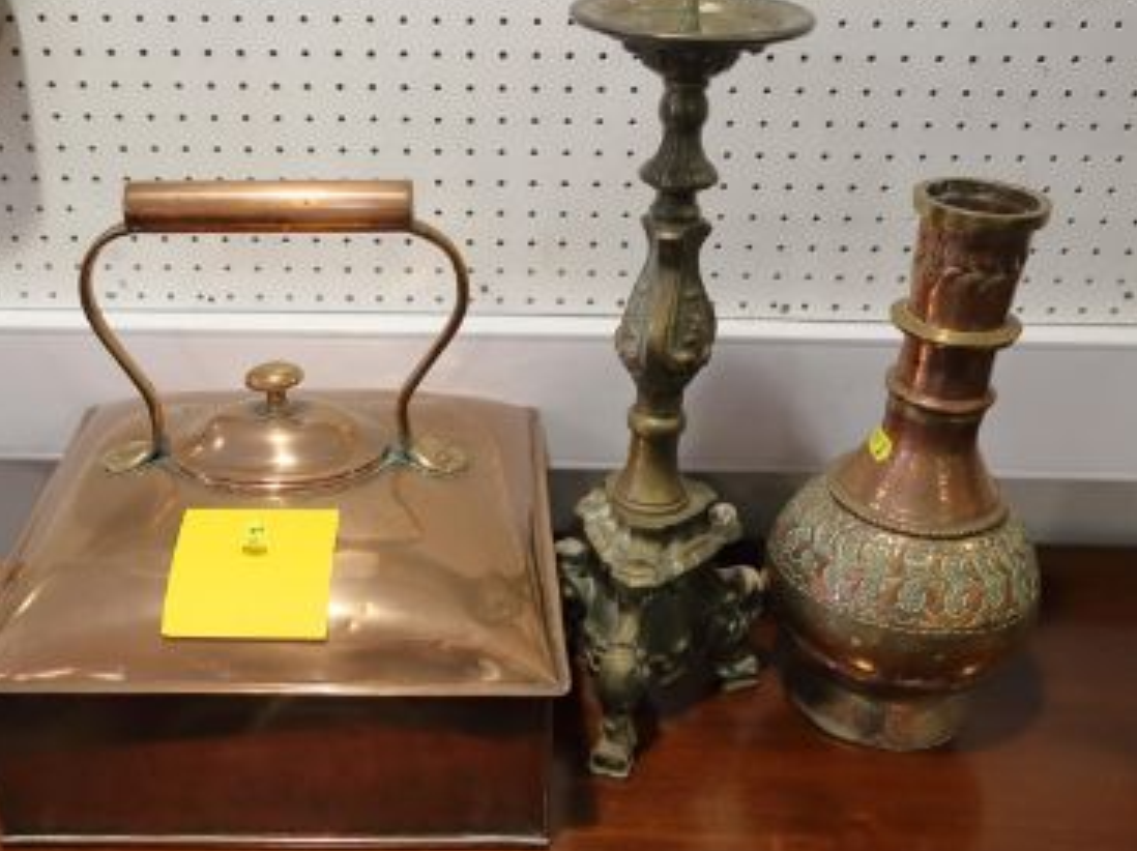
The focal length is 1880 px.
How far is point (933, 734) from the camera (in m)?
1.000
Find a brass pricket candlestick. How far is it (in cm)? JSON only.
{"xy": [663, 352], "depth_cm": 93.2}
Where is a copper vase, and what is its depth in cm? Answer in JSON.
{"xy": [917, 501], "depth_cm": 93.5}
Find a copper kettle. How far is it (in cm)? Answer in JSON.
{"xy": [389, 616], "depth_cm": 90.0}
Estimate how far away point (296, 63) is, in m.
1.037
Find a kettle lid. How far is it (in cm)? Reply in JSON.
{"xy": [278, 439], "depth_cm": 97.1}
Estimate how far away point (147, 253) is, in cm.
110.2
